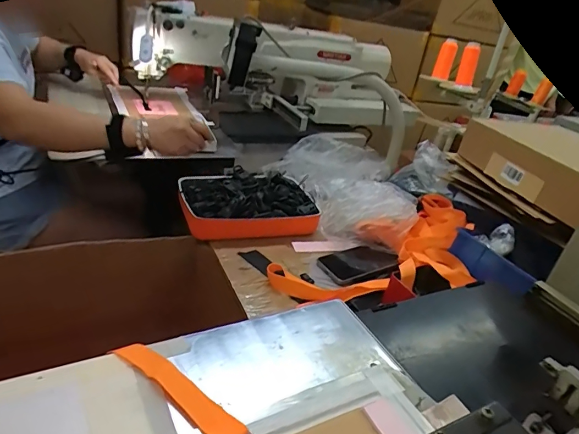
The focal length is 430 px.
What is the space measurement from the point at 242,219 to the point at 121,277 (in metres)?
0.24

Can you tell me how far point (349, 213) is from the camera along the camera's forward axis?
2.763ft

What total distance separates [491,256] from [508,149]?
21.4 cm

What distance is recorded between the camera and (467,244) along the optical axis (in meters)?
0.79

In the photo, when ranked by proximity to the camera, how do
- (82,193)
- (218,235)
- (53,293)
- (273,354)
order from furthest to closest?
(82,193) > (218,235) > (53,293) > (273,354)

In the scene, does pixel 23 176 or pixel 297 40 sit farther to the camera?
pixel 297 40

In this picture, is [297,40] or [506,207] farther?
[297,40]

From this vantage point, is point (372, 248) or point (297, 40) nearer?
point (372, 248)

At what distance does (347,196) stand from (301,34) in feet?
2.36

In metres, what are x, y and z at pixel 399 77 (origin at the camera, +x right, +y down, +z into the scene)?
(0.614, -0.781, 2.387)

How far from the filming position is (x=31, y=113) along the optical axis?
732 mm

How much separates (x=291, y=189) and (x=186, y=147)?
22.4cm

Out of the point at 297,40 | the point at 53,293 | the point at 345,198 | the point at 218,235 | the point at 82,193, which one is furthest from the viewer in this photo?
the point at 297,40

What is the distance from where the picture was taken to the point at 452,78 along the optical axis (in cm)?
125.8

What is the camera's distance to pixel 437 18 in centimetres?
231.8

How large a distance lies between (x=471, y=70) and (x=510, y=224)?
556 millimetres

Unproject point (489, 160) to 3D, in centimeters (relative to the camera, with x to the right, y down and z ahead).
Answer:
(40.1, -11.4, 85.5)

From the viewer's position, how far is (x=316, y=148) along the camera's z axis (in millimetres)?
1103

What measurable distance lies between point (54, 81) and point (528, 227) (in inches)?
45.94

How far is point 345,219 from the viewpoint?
2.737 feet

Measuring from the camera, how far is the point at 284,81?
4.651 ft

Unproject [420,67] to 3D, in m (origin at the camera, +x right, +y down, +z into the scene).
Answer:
(0.744, -0.845, 2.423)

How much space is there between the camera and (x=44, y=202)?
3.355 feet
